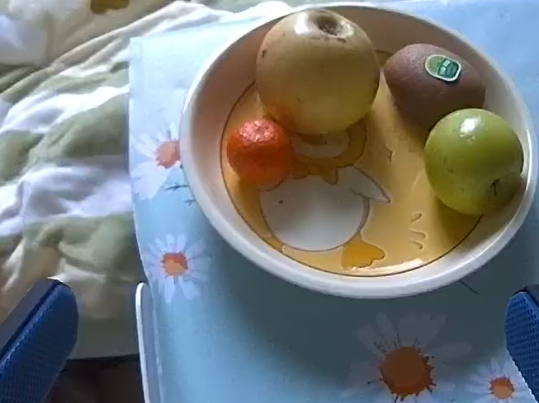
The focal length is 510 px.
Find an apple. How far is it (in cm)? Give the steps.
Location: (318, 65)
Endpoints: (317, 8), (317, 134)
Size in pixels = 134 - 8 = 126 px
Physical size ≈ 7.1 cm
Distance from the camera = focal length × physical size / size in pixels = 510 × 7.1 / 126 = 28.7 cm
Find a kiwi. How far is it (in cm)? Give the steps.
Location: (427, 80)
Endpoints: (393, 98), (470, 64)
Size in pixels = √((470 - 393)² + (98 - 64)²) = 84 px
Physical size ≈ 5.1 cm
Distance from the camera = focal length × physical size / size in pixels = 510 × 5.1 / 84 = 31.0 cm
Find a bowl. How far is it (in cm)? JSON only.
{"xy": [363, 173], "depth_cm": 28.7}
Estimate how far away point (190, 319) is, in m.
0.241
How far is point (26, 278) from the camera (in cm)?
45.5
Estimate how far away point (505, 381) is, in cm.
22.0
